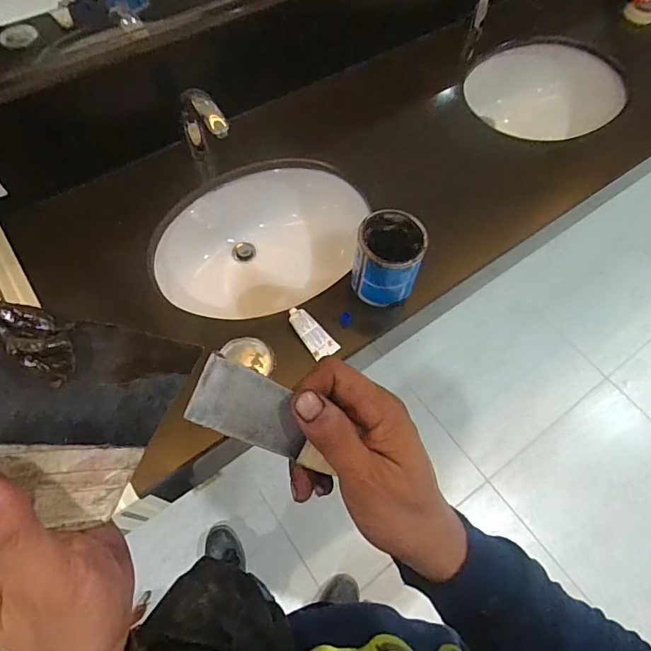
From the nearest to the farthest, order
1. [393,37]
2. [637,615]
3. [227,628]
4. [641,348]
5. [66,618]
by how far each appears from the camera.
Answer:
[66,618] < [227,628] < [393,37] < [637,615] < [641,348]

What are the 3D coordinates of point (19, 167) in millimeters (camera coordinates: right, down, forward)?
(-715, -369, 1051)

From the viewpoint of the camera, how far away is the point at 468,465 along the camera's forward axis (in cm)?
147.1

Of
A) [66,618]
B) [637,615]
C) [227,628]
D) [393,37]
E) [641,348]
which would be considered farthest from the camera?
[641,348]

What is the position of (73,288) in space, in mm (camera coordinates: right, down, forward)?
(-446, -66, 798)

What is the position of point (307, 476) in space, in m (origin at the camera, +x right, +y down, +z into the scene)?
(-0.010, 0.086, 0.255)

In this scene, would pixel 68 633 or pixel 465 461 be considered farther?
pixel 465 461

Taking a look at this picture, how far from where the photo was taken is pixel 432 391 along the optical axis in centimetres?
155.8

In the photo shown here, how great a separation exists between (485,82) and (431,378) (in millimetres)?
919

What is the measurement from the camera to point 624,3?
1.23m

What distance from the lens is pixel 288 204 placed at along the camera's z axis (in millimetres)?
951

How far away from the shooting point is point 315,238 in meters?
0.96

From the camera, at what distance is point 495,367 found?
157.6 cm

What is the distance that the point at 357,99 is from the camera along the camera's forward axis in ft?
3.55

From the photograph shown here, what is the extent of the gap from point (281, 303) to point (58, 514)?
78.3 cm

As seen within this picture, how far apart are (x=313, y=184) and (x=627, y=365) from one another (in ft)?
4.60

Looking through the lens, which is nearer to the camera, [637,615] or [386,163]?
[386,163]

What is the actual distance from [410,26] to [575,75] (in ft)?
1.42

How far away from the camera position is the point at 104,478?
0.706ft

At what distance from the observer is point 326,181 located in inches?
36.22

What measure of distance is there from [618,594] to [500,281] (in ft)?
3.47

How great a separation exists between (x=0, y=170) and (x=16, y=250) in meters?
0.35

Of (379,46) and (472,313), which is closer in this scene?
(379,46)
